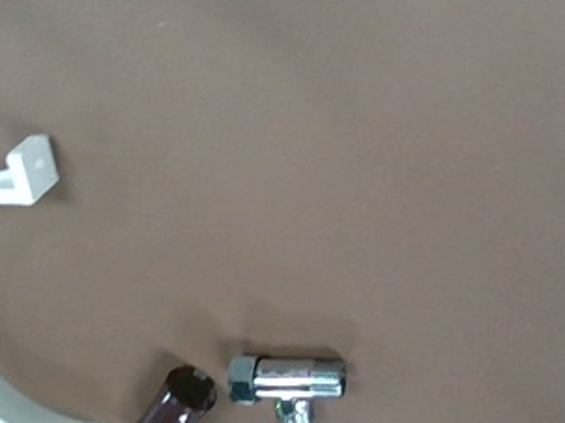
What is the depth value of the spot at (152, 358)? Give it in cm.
40.2 cm.
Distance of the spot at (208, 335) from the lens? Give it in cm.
38.6 cm.
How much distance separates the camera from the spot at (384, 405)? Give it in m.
0.369 m.
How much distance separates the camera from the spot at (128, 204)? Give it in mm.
369 mm.
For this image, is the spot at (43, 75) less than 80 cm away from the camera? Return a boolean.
True
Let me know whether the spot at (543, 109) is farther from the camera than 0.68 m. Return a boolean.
False
